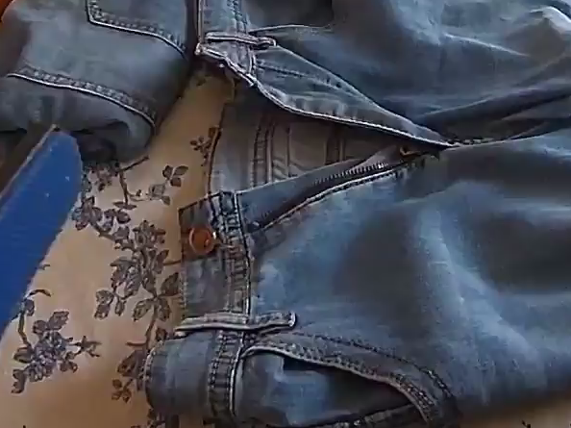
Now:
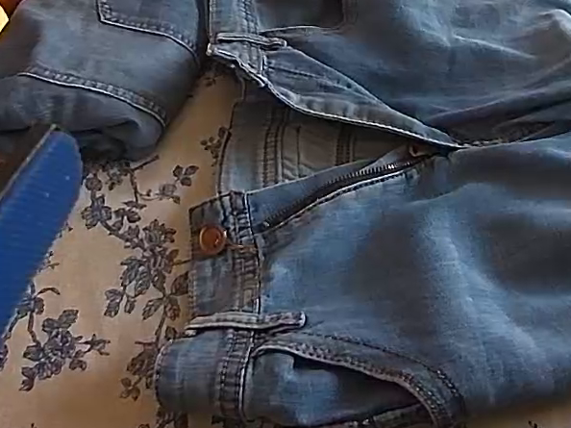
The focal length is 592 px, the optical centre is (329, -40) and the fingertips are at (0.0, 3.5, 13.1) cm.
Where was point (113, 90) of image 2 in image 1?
[103, 91]
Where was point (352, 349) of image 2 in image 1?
[342, 350]
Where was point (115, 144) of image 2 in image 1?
[106, 145]
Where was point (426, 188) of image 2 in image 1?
[416, 187]
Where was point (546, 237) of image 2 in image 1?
[539, 236]
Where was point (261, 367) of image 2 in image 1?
[252, 368]
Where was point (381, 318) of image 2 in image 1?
[372, 319]
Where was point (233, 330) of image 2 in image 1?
[223, 331]
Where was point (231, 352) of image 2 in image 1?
[221, 353]
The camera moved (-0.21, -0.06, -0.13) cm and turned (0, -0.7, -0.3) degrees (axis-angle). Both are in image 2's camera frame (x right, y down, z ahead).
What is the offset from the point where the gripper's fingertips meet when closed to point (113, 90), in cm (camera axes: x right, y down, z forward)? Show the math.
In image 1: (103, 91)
Lens distortion: too large to triangulate
Estimated depth ≈ 35.4 cm
Right of the camera ≈ -13.8 cm
Down from the camera ≈ 8.4 cm
Offset = (right, down, depth) - fingertips = (-13.8, 8.4, 35.4) - (0.0, 3.5, 13.1) = (-13.8, 4.9, 22.3) cm
Would closing now pinch that exact spot? no
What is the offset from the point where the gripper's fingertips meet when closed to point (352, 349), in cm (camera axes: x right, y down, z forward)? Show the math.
In image 1: (342, 350)
Lens distortion: too large to triangulate
Estimated depth ≈ 20.6 cm
Right of the camera ≈ 0.9 cm
Down from the camera ≈ 16.1 cm
Offset = (right, down, depth) - fingertips = (0.9, 16.1, 20.6) - (0.0, 3.5, 13.1) = (0.9, 12.6, 7.5) cm
Would closing now pinch that exact spot? no
